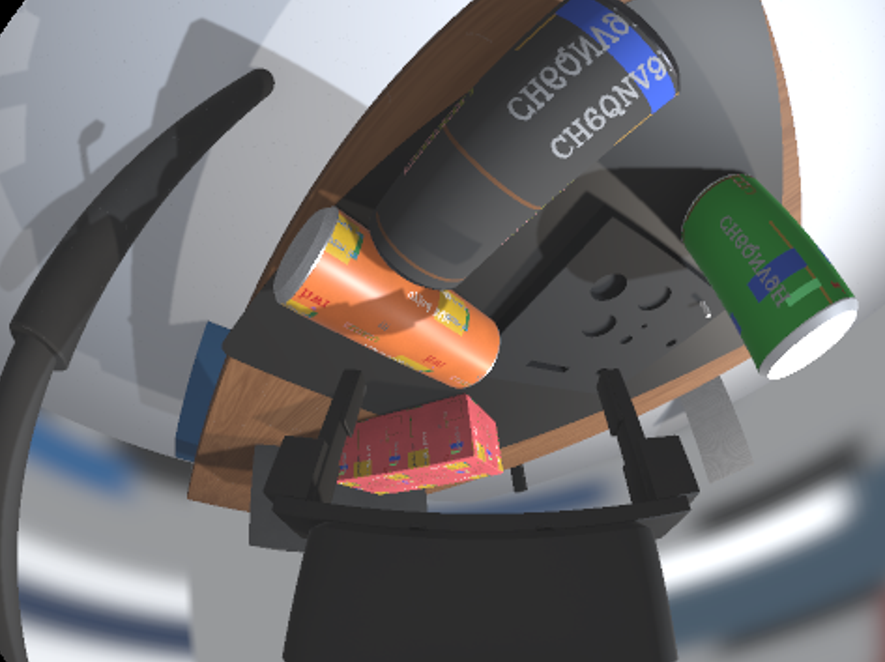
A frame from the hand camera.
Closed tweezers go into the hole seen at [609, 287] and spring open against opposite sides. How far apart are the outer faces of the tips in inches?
1

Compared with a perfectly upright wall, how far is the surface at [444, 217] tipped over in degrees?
66

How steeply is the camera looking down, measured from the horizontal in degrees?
36

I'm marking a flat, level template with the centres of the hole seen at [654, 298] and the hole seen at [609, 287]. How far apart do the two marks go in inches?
2

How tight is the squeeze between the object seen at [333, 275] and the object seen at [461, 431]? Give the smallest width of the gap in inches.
4

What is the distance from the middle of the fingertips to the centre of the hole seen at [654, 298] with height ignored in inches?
6

